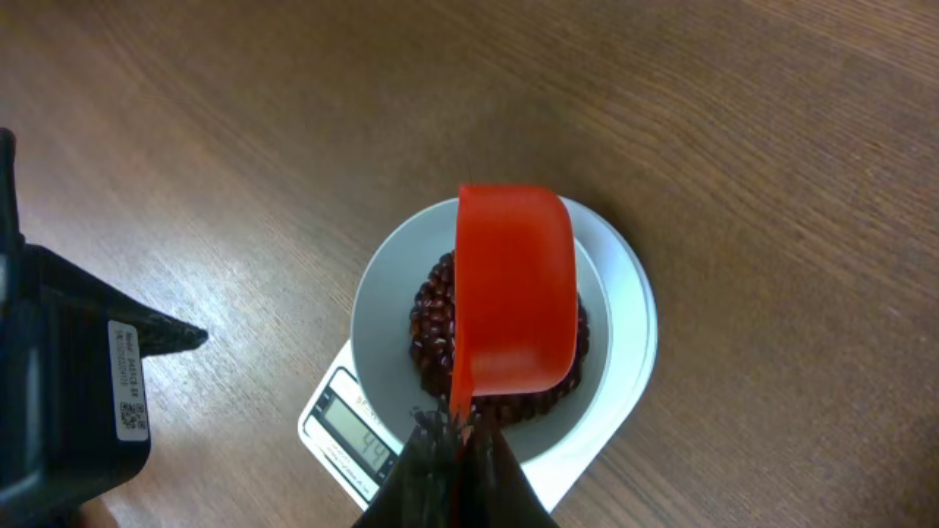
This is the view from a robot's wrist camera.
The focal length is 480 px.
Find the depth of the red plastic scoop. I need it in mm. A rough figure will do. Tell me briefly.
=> The red plastic scoop sits about 117 millimetres away.
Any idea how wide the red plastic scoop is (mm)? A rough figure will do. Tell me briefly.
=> 30 millimetres or so.
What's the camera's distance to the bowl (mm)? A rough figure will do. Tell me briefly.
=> That's 238 millimetres.
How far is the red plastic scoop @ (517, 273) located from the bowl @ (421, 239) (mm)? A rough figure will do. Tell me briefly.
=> I'd say 126 millimetres.
